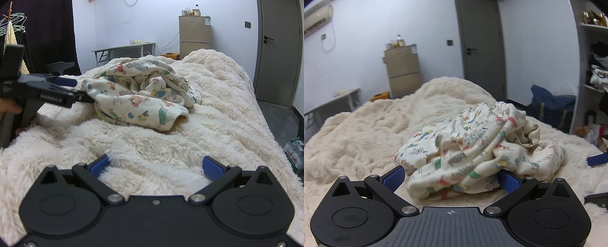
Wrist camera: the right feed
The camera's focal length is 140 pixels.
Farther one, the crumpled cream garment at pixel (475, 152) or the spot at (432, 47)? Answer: the spot at (432, 47)
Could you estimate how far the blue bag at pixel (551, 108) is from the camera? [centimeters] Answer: 102.7 cm
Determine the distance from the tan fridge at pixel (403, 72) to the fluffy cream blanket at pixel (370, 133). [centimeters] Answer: 108.7 cm
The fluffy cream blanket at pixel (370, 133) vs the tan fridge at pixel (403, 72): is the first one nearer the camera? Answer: yes
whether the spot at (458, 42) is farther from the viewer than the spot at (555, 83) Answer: yes
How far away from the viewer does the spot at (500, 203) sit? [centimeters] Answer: 6.3 cm
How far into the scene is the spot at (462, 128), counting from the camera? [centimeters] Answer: 19.2 cm
